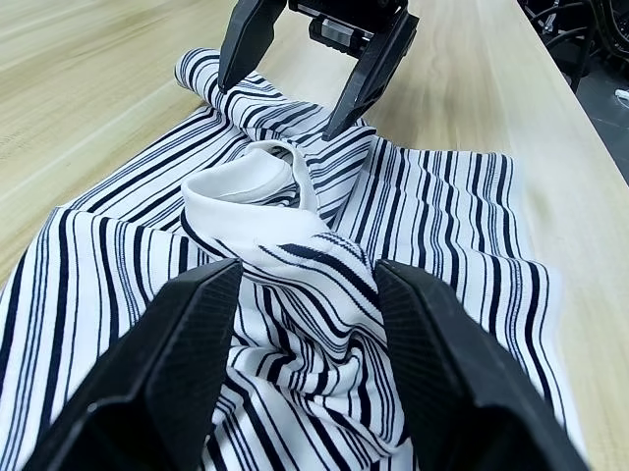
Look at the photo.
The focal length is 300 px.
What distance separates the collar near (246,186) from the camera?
6 inches
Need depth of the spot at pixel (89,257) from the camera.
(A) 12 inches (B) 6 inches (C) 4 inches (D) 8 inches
(B) 6 inches
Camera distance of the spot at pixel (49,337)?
5 inches
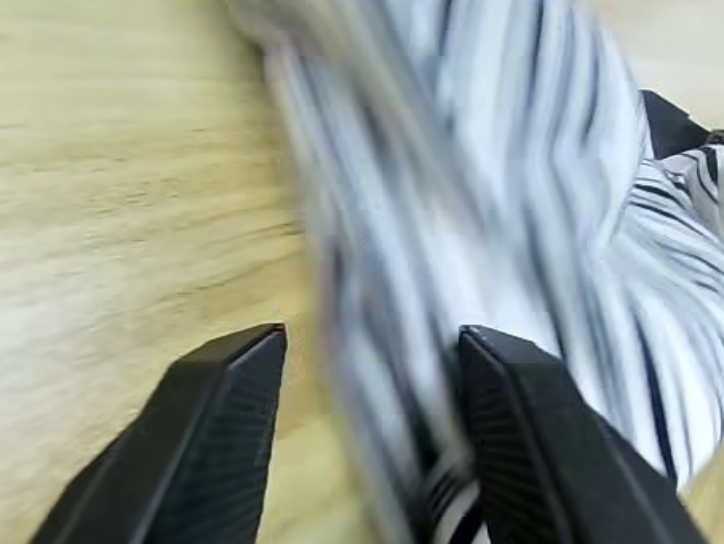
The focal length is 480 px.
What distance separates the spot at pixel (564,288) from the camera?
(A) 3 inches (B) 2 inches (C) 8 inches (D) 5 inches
(D) 5 inches
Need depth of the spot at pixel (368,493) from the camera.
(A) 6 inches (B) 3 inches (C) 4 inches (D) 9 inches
(C) 4 inches
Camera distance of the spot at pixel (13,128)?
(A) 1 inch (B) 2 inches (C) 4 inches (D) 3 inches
(C) 4 inches
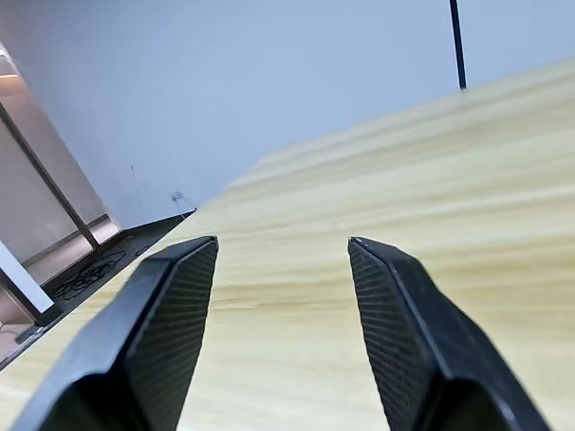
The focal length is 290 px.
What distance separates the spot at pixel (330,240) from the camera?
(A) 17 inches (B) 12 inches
(B) 12 inches
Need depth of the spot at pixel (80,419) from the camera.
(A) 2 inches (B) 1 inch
(A) 2 inches
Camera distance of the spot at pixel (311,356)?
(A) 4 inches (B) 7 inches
(B) 7 inches
